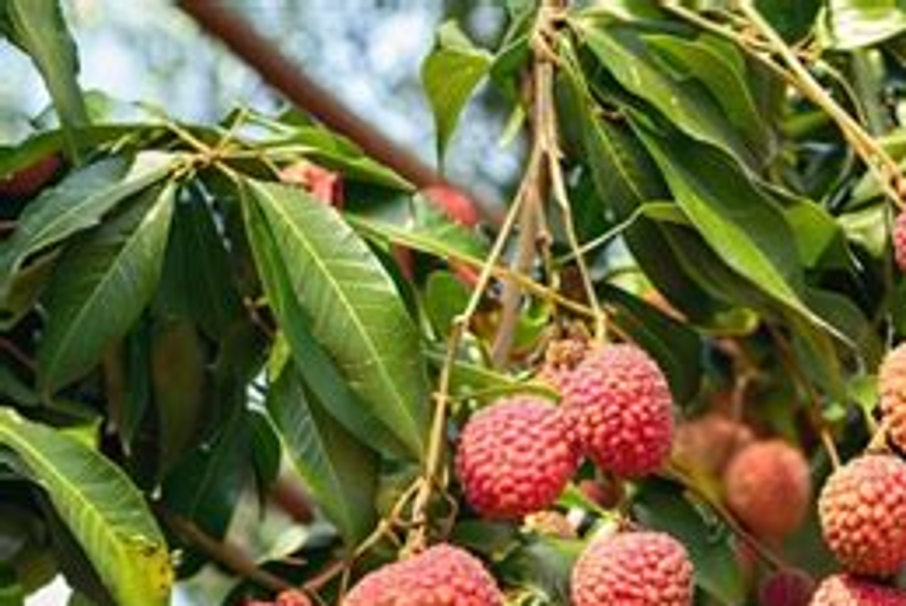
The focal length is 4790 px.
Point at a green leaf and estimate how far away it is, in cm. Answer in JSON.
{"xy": [348, 310], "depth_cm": 128.5}
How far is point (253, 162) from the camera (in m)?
1.365
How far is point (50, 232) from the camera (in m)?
1.326
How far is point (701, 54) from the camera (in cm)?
138.1
